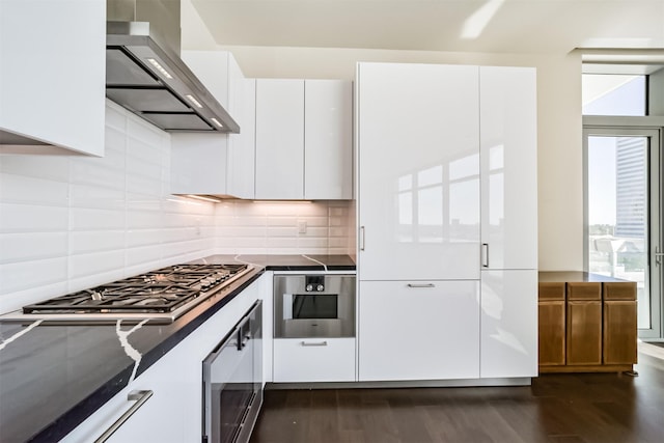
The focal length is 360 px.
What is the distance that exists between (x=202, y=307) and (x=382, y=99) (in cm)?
180

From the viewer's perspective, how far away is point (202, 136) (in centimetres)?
227

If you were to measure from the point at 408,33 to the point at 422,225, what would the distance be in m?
1.61

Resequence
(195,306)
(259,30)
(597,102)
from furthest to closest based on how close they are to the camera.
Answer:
(597,102)
(259,30)
(195,306)

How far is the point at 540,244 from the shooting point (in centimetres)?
321

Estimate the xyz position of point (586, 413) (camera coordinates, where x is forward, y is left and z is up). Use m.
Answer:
(2.17, -1.55, -1.17)

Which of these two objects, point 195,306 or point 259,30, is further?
point 259,30

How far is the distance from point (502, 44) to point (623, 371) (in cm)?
281

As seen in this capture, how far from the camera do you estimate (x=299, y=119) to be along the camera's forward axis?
2639 mm

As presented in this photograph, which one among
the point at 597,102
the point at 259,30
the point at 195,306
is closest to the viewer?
the point at 195,306

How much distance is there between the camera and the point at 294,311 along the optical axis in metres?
2.37

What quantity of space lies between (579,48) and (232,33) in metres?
3.06

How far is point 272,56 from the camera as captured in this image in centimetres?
310

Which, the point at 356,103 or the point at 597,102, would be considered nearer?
the point at 356,103

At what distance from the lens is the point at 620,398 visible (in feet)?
7.70

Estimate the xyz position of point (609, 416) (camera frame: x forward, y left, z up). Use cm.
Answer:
(213, -167, -117)

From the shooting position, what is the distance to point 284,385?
2.43 m

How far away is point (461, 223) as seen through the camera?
239 centimetres

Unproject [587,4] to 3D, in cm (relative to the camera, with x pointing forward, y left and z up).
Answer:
(249, -179, 152)

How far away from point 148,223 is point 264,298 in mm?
809

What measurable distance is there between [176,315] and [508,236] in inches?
85.6

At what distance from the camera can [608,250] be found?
3.47 m

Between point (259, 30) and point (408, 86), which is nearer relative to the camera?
point (408, 86)
